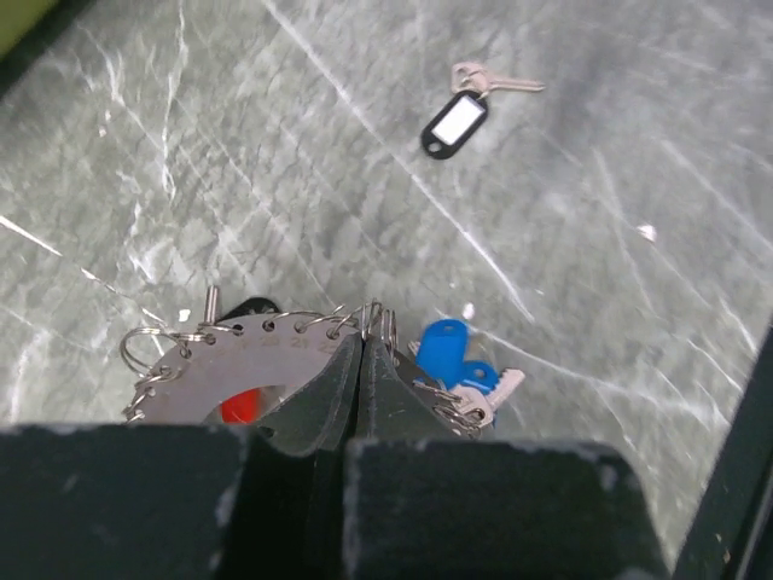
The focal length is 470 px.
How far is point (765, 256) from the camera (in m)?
0.246
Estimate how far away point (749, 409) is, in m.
0.226
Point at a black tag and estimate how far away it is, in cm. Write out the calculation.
Position in the image: (465, 111)
Edge pixels: (441, 112), (468, 137)
Span in the image = √((468 - 441)² + (137 - 112)²) = 37 px
True span ≈ 2.1 cm
Depth = focal length × true span / span in the image = 470 × 2.1 / 37 = 26.7 cm
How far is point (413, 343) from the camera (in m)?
0.230
